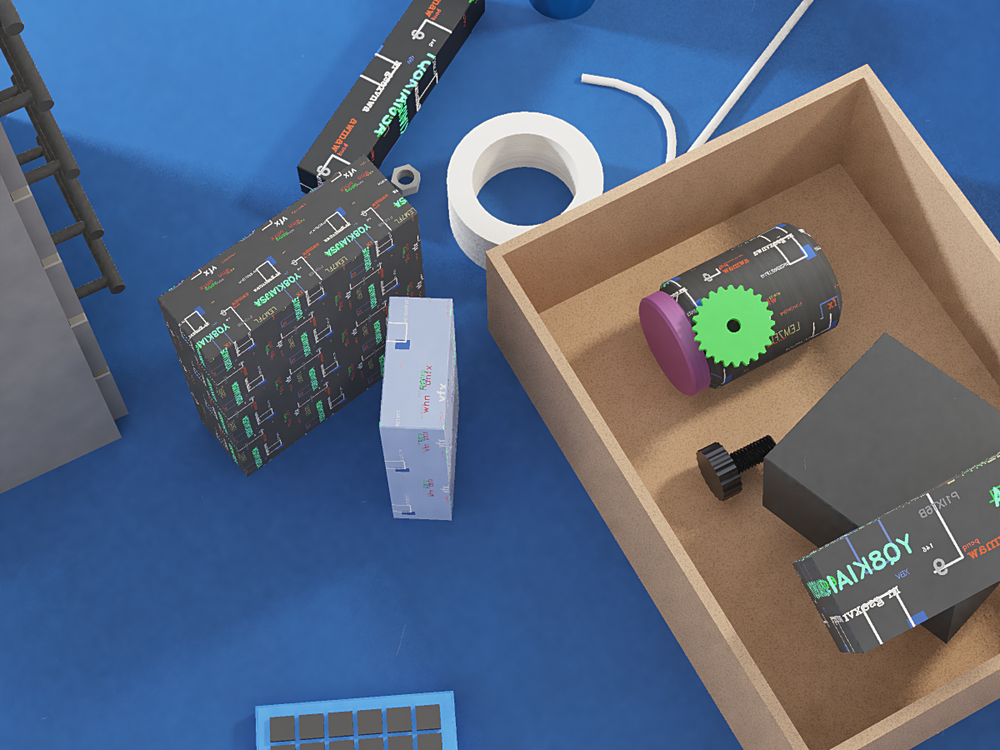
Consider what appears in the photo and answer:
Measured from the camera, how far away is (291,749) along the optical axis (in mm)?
1330

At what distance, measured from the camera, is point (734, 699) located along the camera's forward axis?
4.272 feet

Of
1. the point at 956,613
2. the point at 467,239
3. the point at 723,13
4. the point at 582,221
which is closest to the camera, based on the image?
the point at 956,613

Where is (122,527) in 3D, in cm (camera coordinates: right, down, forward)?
(-25.9, 10.4, 141.2)

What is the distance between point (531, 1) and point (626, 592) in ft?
1.56

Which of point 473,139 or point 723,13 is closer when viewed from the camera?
point 473,139

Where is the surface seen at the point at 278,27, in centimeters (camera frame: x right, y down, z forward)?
(-17.0, -26.6, 157.7)

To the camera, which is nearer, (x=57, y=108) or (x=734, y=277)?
(x=734, y=277)

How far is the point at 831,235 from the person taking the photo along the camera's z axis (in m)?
1.50

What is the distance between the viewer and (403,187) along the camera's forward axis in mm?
1507

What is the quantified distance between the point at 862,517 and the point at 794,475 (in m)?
0.05

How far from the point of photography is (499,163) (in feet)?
4.96

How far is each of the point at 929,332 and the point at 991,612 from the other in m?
0.21

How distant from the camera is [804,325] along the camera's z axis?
140.3 cm

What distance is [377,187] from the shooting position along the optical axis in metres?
1.30

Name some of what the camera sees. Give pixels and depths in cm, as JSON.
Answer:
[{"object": "nut", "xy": [406, 172], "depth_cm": 151.8}]

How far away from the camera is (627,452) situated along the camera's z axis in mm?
1428

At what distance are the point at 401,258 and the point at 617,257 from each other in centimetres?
19.9
